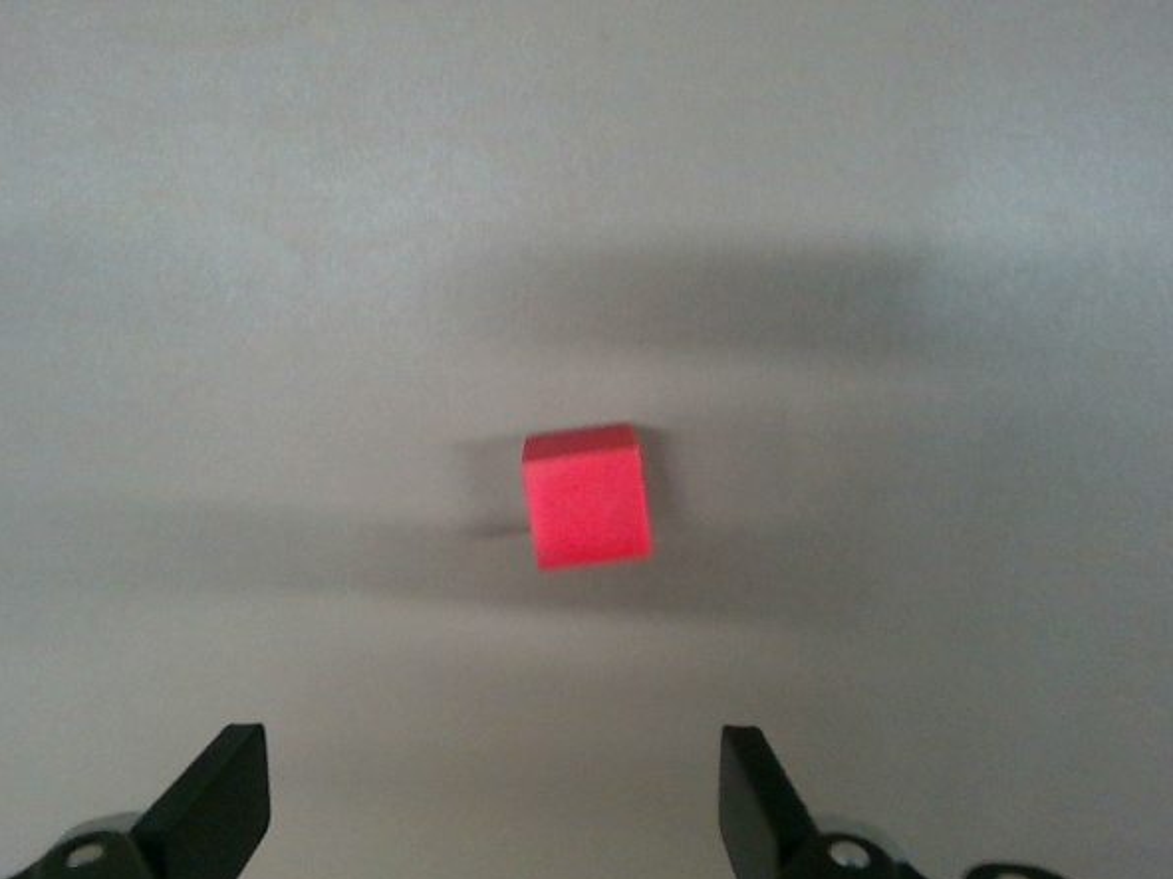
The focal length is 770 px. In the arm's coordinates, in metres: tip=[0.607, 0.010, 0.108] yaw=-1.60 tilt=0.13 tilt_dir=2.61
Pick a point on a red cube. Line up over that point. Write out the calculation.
Red cube: at (584, 475)
Where the gripper would land: (534, 596)
Gap right in the picture ≈ 0.019 m
Gap up in the picture ≈ 0.051 m
Picture right, in the arm's axes = (cos(yaw), sin(yaw)) = (cos(-1.60), sin(-1.60)) = (-0.029, -1.000)
Picture up, in the arm's axes = (-sin(yaw), cos(yaw)) = (1.000, -0.029)
Move = gap right × picture right + gap up × picture up = 0.019 × (-0.029, -1.000) + 0.051 × (1.000, -0.029) = (0.050, -0.020) m
Goal = tip + move = (0.607, 0.010) + (0.050, -0.020) = (0.657, -0.010) m
Distance to move = √(0.050² + (-0.020)²) = 0.054 m
Lined up to begin with (within 0.02 m)? 0.054 ≥ 0.02, so no
